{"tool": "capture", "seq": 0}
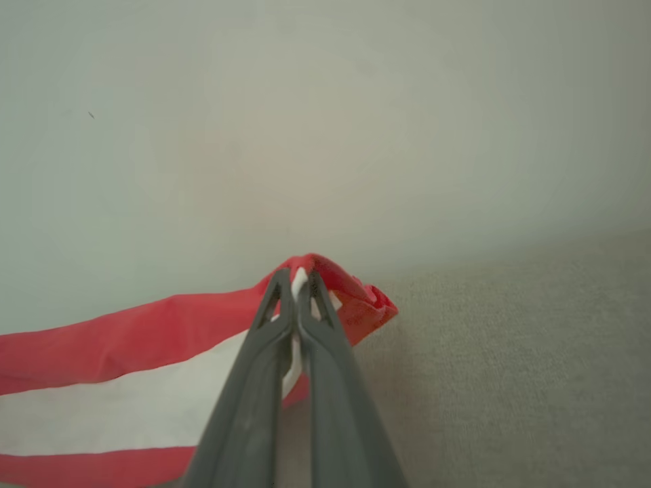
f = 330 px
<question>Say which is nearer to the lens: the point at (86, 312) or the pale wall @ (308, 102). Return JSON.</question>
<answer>{"value": "pale wall @ (308, 102)"}</answer>
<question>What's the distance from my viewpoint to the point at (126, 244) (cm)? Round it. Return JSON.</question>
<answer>{"value_cm": 55}</answer>
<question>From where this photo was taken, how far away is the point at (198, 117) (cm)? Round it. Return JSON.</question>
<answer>{"value_cm": 42}</answer>
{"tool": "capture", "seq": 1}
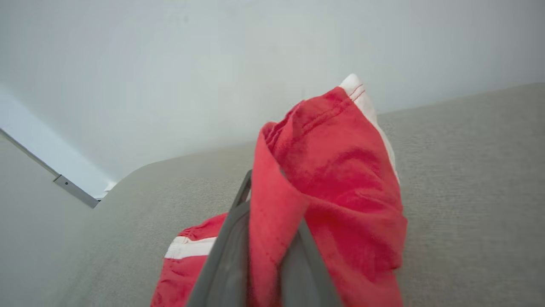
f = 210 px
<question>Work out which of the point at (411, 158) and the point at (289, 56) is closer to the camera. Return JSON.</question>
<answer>{"value": "point at (411, 158)"}</answer>
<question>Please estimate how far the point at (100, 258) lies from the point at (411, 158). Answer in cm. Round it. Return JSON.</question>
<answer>{"value_cm": 52}</answer>
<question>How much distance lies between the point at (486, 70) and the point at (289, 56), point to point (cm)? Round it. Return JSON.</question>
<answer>{"value_cm": 38}</answer>
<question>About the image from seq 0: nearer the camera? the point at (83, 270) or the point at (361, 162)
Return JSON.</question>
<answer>{"value": "point at (361, 162)"}</answer>
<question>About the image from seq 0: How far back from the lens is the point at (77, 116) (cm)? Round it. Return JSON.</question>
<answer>{"value_cm": 44}</answer>
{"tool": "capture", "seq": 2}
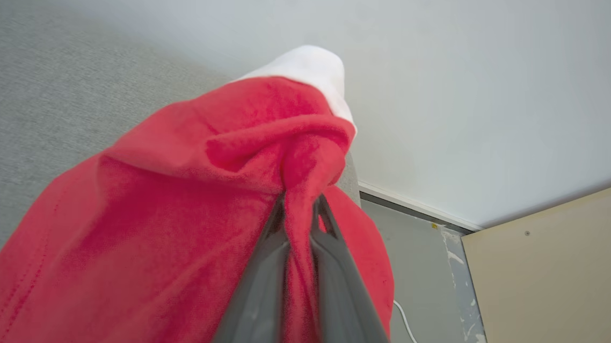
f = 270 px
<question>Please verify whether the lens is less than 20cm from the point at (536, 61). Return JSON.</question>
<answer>{"value": false}</answer>
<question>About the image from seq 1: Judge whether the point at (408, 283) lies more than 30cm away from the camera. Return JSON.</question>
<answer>{"value": false}</answer>
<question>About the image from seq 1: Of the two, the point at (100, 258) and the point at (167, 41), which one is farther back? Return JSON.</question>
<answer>{"value": "point at (167, 41)"}</answer>
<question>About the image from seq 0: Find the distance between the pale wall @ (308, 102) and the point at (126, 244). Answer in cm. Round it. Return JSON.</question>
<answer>{"value_cm": 39}</answer>
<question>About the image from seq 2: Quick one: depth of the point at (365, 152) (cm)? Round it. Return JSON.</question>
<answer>{"value_cm": 59}</answer>
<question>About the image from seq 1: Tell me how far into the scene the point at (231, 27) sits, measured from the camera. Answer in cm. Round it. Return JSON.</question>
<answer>{"value_cm": 43}</answer>
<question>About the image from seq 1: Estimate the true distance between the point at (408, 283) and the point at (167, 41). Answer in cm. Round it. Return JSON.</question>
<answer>{"value_cm": 62}</answer>
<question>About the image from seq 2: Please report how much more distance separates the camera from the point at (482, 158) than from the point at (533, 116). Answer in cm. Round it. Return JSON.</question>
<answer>{"value_cm": 10}</answer>
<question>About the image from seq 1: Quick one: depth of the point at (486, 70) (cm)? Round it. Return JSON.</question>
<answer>{"value_cm": 37}</answer>
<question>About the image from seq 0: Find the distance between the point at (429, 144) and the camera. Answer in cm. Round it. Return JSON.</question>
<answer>{"value_cm": 39}</answer>
